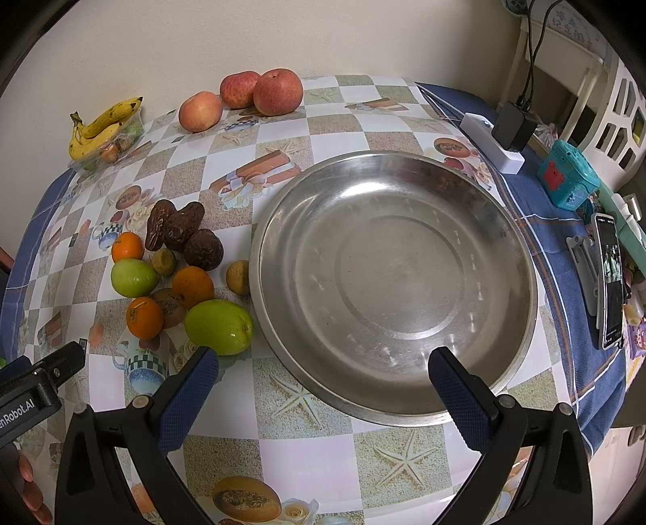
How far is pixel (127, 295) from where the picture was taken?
17.2 cm
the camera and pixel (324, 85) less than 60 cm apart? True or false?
true
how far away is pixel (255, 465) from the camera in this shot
13.4 cm
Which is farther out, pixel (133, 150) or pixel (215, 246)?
pixel (133, 150)
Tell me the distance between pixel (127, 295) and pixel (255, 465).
17.6 cm
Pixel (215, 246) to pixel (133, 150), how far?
37.5 cm
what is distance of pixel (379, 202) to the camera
22.3 cm
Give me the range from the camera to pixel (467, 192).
20.3 cm
